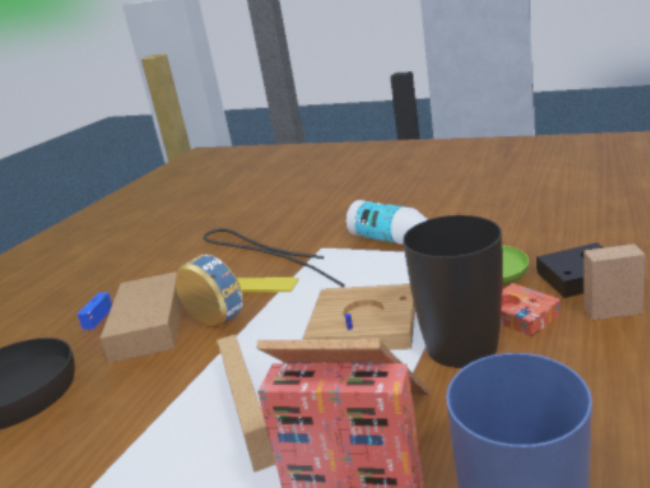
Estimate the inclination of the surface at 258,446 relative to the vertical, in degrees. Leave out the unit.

0

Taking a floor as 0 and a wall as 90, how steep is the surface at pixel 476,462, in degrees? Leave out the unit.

89

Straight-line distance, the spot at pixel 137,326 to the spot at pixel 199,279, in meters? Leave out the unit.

0.086

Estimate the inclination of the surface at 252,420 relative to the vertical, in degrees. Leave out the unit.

89

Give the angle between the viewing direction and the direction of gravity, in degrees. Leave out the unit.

66

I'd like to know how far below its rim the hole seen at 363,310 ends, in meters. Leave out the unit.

0.009

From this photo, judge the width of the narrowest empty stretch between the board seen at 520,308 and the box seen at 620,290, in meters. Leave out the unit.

0.027

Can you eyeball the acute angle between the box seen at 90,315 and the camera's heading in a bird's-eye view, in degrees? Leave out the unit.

14

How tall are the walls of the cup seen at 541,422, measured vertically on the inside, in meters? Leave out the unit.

0.090

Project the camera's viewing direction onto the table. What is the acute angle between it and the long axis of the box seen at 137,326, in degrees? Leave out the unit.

3

